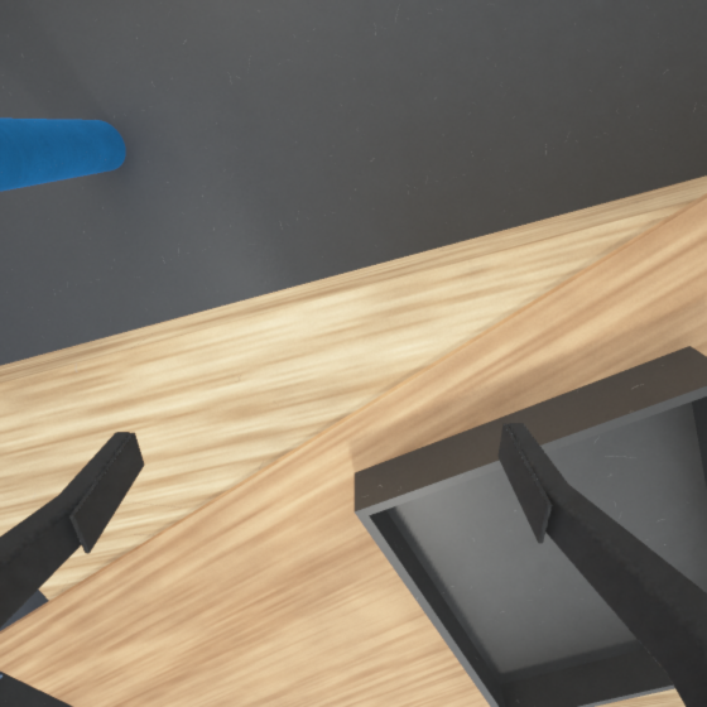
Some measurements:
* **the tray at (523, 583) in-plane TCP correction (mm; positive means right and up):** (94, -119)
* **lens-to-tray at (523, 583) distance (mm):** 216
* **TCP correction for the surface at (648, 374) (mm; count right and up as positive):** (115, 3)
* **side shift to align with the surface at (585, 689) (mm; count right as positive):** 137
